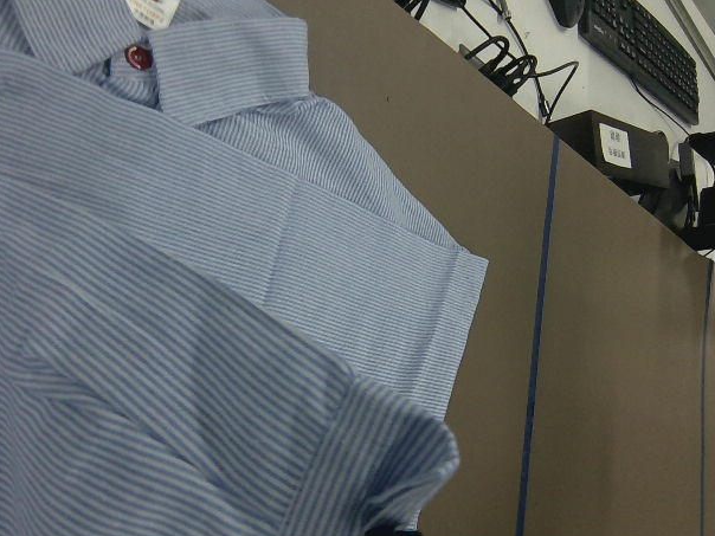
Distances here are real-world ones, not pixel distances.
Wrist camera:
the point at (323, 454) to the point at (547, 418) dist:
36.2 cm
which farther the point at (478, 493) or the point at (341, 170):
the point at (478, 493)
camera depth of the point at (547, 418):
48.9 cm
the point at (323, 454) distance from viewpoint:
18.4 cm
